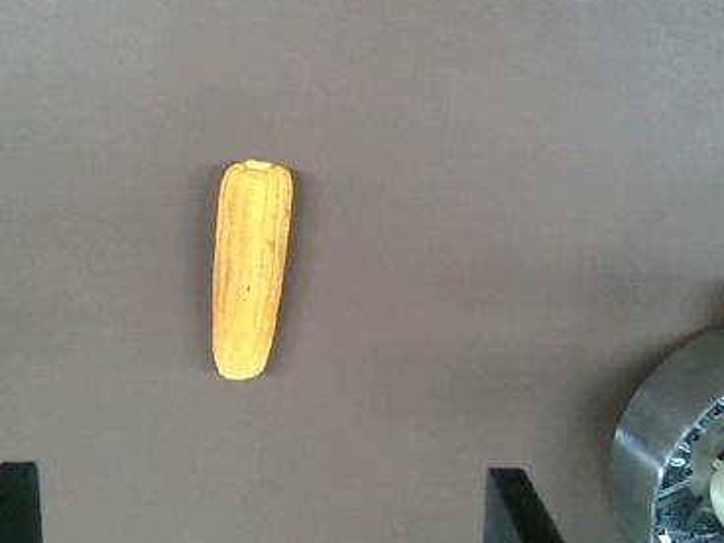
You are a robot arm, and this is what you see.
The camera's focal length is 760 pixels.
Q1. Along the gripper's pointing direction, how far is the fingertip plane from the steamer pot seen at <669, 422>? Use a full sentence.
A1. Counting only the direction the gripper points, the steamer pot seen at <669, 422> is ahead of the jaw tips by 346 mm.

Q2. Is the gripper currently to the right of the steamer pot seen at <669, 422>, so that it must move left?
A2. No

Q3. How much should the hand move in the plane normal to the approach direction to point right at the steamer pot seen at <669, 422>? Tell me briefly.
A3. It's 257 mm to the right and 129 mm down.

